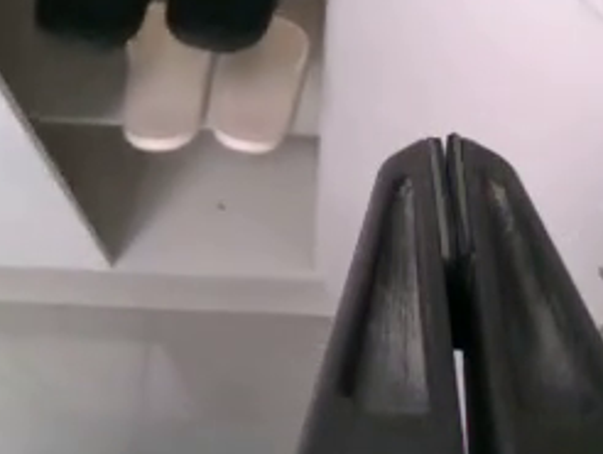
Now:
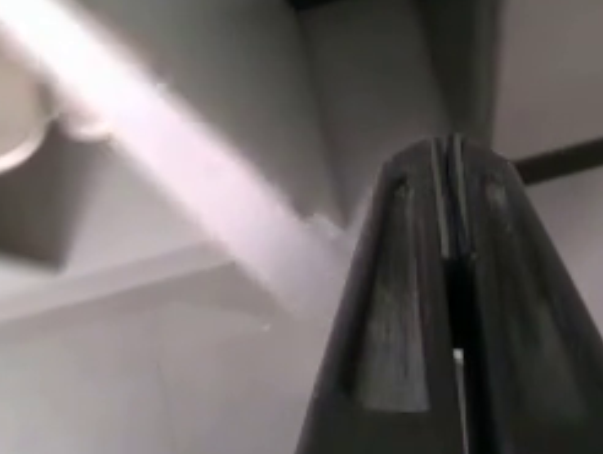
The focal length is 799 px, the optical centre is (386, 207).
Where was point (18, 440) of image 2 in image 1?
out of view
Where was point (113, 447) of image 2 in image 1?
[77, 441]
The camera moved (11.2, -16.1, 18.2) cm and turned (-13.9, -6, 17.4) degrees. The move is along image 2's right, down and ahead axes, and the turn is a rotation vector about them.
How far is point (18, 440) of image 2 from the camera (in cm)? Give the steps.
In image 1: out of view, so can't triangulate
Depth by eye ≈ 101.7 cm
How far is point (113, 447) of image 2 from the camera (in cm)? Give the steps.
In image 1: (77, 441)
Lens distortion: small
Without the rotation = (77, 441) rotated by (13.9, 6, -17.4) degrees = (230, 302)
Disparity in y = 302 - 447 = -145 px
Pixels from centre = 302 - 207 = 95 px
Depth = (focal length * move down - pixels from centre * move ahead) / disparity = (799 * (-16.1) - 95 * 18.2) / (-145) = (-12863.9 - 1729) / (-145) = -14592.9 / (-145) = 100.6 cm
